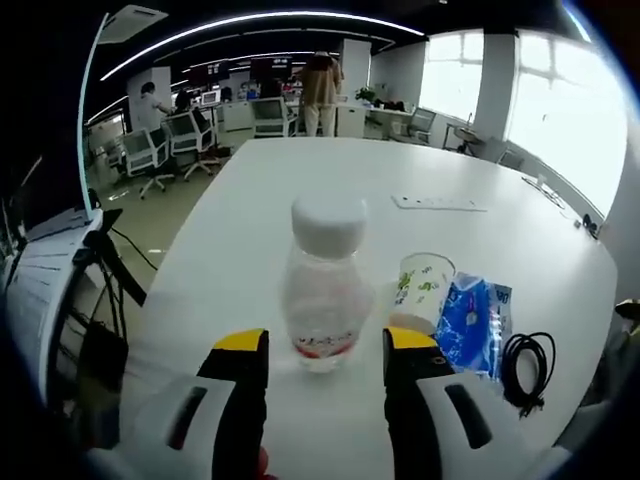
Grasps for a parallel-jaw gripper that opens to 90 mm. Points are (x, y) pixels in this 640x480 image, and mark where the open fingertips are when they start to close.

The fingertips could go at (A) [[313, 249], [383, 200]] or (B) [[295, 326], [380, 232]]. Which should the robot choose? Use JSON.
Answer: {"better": "B", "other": "finger_hits_object"}

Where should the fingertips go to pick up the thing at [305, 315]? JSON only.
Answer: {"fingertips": [[265, 267], [379, 276]]}

